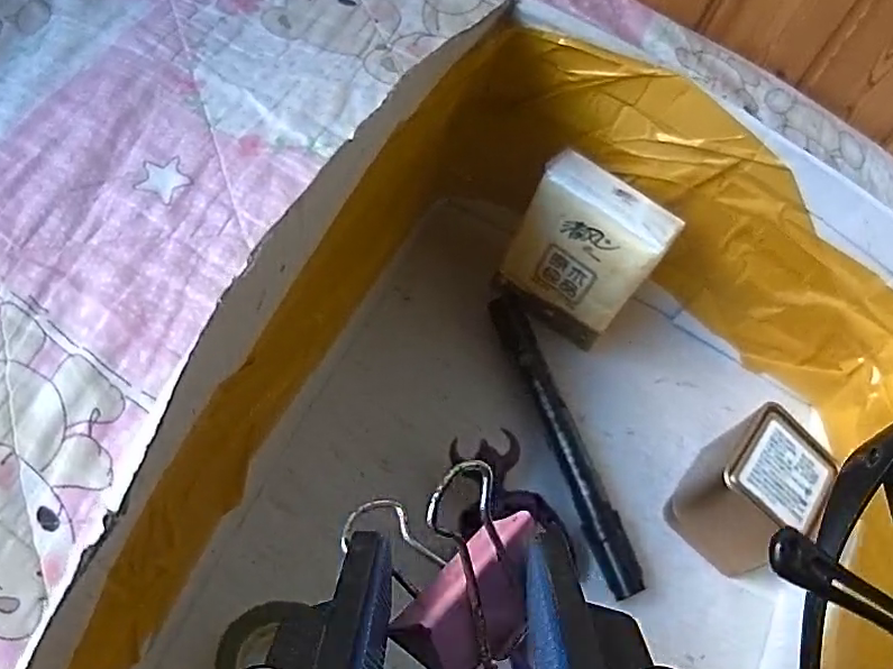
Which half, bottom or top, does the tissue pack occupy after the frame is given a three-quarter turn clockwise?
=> Top
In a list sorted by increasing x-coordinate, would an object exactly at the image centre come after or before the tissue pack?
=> Before
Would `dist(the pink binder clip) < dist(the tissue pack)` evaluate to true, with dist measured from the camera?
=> Yes
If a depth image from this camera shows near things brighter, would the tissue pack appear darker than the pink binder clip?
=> Yes
